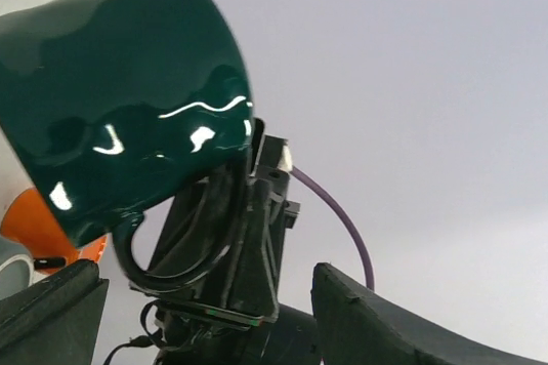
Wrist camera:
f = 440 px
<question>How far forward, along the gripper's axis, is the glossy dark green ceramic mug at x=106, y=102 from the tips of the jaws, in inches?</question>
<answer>I'd say 1.0 inches.</answer>
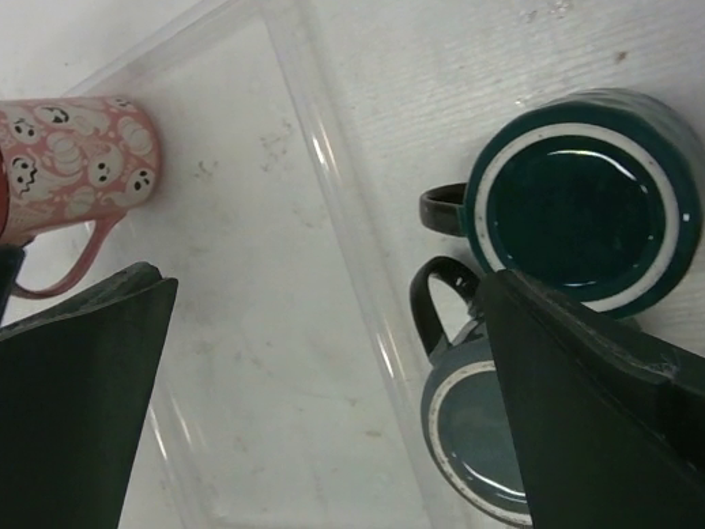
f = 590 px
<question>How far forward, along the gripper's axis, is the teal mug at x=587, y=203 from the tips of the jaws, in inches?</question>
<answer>I'd say 1.9 inches.</answer>
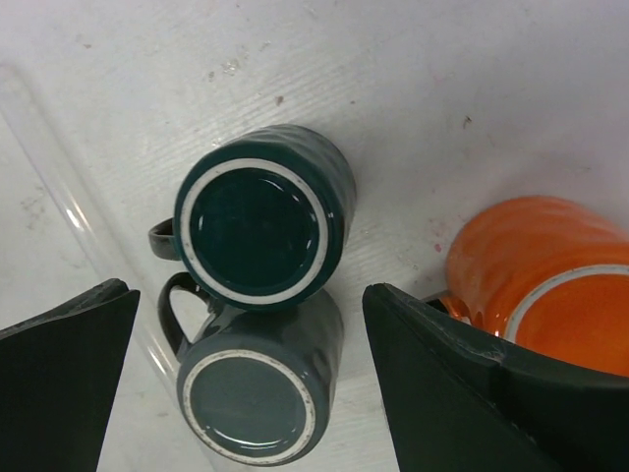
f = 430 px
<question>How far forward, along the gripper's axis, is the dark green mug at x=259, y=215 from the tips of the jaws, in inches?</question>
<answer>I'd say 1.9 inches.</answer>
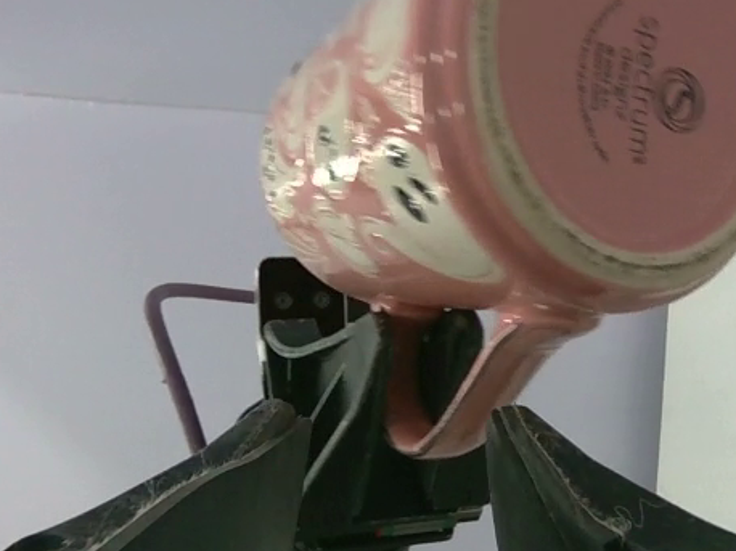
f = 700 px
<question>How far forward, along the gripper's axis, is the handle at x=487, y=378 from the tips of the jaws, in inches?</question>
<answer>I'd say 0.5 inches.</answer>
